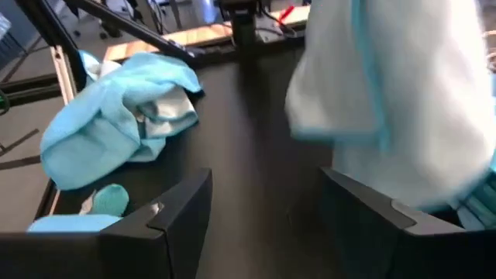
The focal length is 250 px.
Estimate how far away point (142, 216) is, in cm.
6.4
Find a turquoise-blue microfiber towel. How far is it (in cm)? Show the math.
Pixel: (97, 138)
Edge pixels: (45, 172), (195, 73)
Apparent size = √((195 - 45)² + (172 - 73)²) = 180 px
Actual size ≈ 29.4 cm
Distance = focal length · actual size / apparent size = 250 · 29.4 / 180 = 40.8 cm
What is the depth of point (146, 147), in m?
0.378
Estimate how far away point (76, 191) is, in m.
0.377
